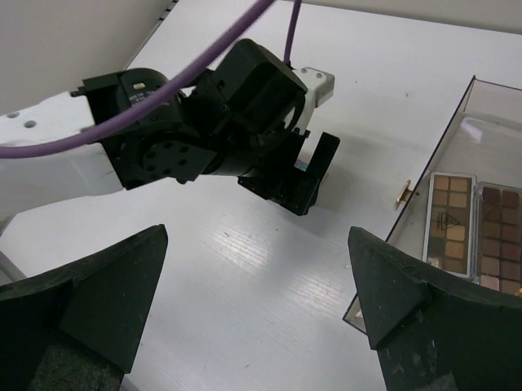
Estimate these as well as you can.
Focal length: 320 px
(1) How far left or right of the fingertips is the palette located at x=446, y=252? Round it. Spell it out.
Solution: Right eight inches
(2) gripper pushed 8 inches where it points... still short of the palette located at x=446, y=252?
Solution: No
